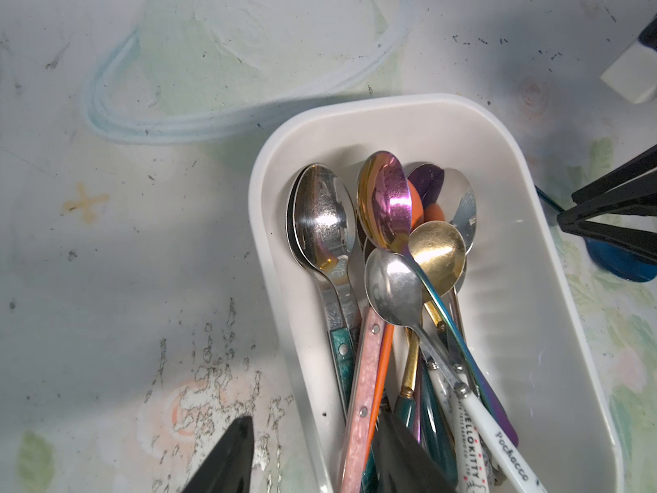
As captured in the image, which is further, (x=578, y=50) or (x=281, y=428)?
(x=578, y=50)

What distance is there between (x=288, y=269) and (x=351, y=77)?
0.155 meters

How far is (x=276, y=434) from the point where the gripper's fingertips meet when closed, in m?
0.096

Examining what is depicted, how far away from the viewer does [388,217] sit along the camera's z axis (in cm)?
16.1

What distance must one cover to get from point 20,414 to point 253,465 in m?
0.129

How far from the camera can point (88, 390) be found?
145 millimetres

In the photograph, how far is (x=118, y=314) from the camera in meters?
0.156

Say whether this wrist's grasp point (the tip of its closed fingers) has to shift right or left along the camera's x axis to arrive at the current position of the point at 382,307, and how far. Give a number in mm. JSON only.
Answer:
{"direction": "right", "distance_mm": 35}

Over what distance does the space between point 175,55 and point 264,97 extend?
0.212 ft

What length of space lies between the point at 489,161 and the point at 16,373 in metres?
0.304

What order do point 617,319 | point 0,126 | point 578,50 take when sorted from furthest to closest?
point 578,50 → point 617,319 → point 0,126

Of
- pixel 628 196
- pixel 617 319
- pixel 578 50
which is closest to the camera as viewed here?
pixel 628 196

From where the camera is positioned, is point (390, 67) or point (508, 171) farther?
point (390, 67)

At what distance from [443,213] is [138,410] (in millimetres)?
218

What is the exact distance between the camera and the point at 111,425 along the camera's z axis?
145 mm

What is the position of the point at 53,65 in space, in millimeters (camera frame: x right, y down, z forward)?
(-174, -107, 173)

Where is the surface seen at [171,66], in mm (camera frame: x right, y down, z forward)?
(-109, -115, 192)

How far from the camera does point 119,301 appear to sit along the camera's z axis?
0.517 ft

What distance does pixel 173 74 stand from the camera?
0.192 m

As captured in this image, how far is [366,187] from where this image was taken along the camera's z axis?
0.163 metres

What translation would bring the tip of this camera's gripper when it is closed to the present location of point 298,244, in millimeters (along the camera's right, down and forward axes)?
(-15, -56, 76)

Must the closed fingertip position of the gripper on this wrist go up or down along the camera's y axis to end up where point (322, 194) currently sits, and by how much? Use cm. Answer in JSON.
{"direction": "up", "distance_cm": 8.5}

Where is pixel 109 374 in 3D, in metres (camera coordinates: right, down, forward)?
(-0.126, 0.069, 0.149)

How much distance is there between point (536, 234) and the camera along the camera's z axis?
0.174 meters

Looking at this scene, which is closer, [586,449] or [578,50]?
[586,449]

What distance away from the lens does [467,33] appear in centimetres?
27.3

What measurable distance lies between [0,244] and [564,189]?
0.426m
